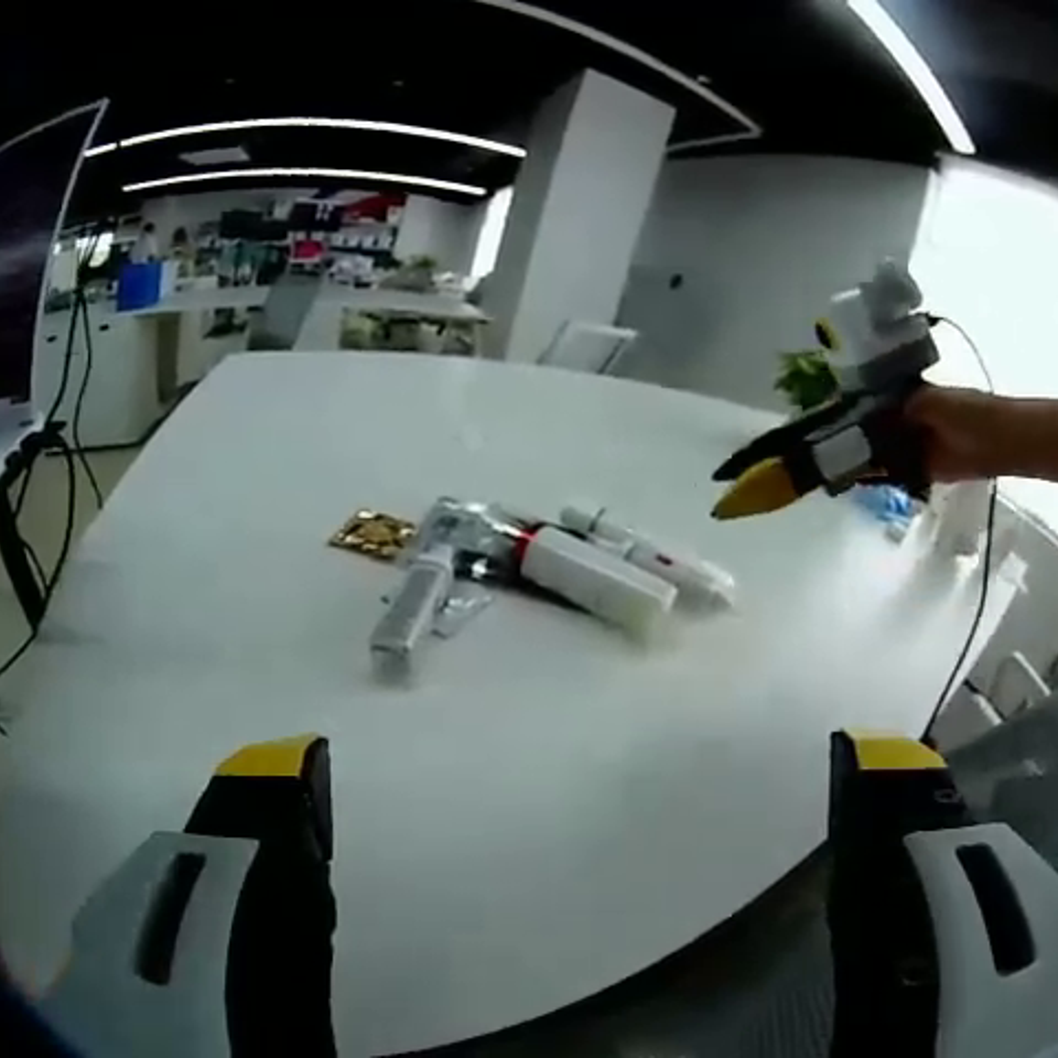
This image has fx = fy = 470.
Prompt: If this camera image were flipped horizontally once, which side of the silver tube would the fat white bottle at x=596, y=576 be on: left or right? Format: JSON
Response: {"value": "left"}

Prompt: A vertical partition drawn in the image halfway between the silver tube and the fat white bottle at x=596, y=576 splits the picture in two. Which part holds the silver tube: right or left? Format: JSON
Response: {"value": "left"}

